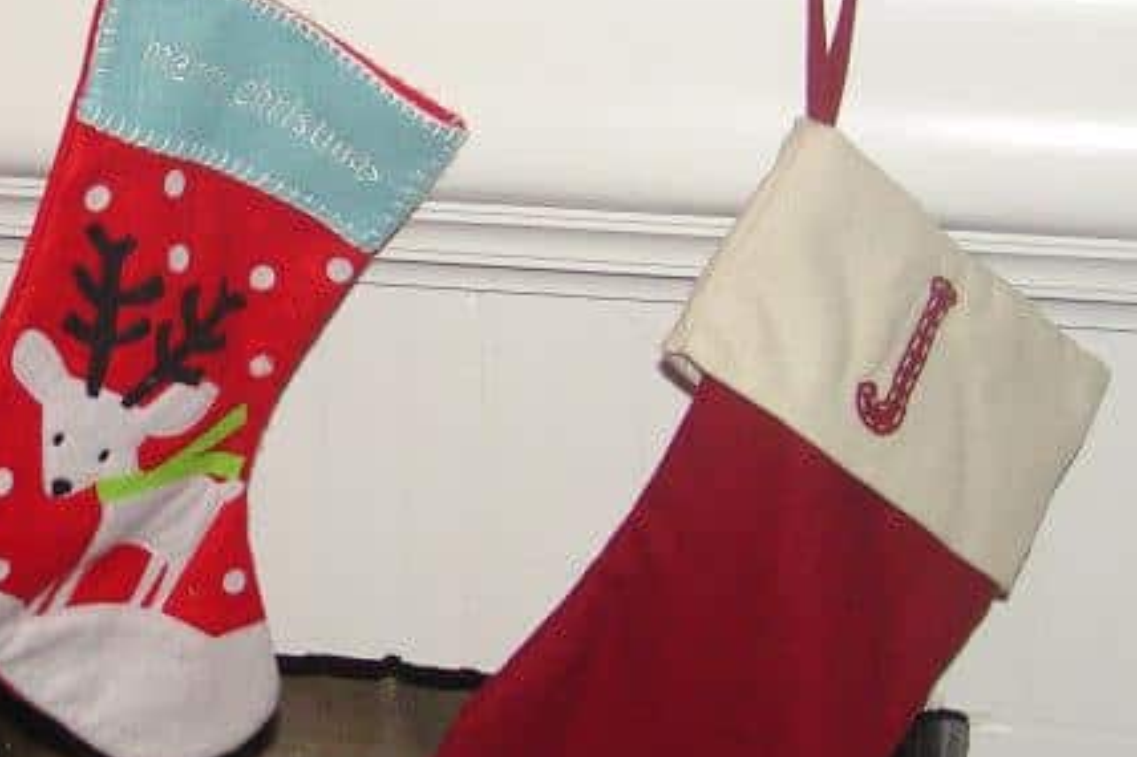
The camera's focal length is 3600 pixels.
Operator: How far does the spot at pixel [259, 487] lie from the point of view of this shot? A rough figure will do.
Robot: About 5 feet.
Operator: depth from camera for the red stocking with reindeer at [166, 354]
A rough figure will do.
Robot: Estimated at 5 feet.
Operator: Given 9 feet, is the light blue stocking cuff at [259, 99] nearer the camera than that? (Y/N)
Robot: Y
